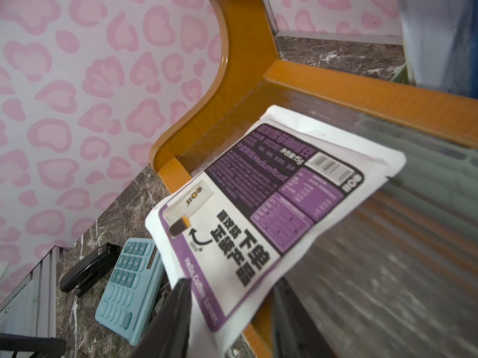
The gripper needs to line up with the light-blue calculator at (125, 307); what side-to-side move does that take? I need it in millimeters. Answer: Left by 147 millimetres.
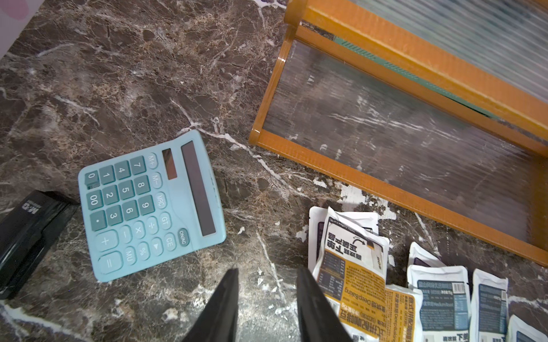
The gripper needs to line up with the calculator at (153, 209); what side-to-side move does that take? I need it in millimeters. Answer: Left by 122 millimetres.
